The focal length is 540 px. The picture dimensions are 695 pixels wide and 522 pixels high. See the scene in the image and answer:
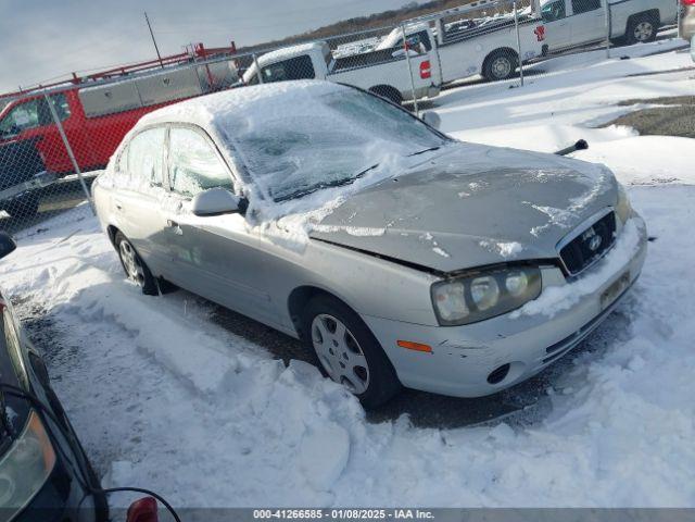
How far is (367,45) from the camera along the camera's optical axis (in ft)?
83.5

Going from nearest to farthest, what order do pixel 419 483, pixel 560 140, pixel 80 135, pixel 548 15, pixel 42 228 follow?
pixel 419 483 < pixel 560 140 < pixel 42 228 < pixel 80 135 < pixel 548 15

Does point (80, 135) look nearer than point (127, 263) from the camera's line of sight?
No

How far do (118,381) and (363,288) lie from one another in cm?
204

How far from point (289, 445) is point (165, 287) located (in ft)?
8.77

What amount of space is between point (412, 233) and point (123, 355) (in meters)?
2.54

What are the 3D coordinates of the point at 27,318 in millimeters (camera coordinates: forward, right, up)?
(5156, -3029, -540)

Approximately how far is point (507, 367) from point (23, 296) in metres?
5.36

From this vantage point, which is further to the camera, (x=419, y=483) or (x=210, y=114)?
(x=210, y=114)

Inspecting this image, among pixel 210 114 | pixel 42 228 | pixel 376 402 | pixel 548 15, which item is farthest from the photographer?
pixel 548 15

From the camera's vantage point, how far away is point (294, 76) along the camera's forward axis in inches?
467

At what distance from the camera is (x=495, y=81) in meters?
14.1

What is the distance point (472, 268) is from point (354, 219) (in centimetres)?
73

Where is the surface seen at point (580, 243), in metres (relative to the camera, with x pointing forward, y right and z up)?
(2.58, 1.10, 0.08)

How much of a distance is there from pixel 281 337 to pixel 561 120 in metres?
6.07

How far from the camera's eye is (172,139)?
13.0ft

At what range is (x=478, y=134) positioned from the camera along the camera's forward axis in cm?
841

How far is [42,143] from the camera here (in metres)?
11.4

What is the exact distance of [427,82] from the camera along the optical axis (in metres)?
11.9

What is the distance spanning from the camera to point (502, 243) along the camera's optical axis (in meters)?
2.43

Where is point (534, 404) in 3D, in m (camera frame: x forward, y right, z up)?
(2.69, 0.92, -0.71)

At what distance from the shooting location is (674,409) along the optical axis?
2.34 m

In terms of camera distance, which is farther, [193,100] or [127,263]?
[127,263]
